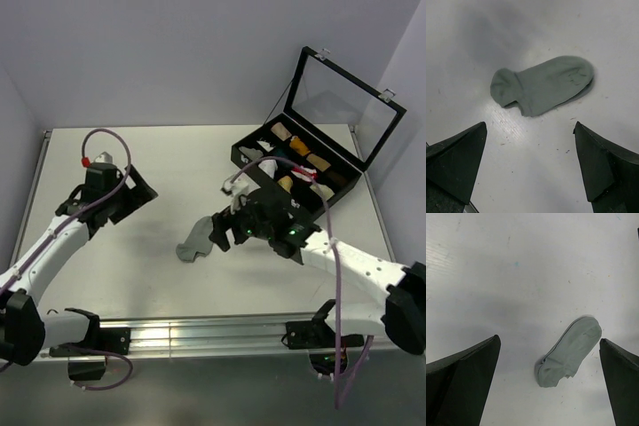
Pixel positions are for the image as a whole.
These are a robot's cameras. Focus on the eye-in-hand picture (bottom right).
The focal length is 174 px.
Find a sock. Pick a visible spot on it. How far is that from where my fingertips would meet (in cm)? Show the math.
Where the fingertips would meet: pixel (549, 341), depth ≈ 14.9 cm
Sock: pixel (570, 350), depth ≈ 35.7 cm
Ahead = object depth − fingertip depth = 35.7 − 14.9 = 20.8 cm
Right of the fingertips ≈ 3.5 cm
Down from the fingertips ≈ 4.4 cm
Straight-line distance = √(ahead² + right² + down²) = √(20.8² + 3.5² + 4.4²) = 21.5 cm
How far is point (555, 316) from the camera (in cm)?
32.2
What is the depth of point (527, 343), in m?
0.302
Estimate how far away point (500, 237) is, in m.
0.245
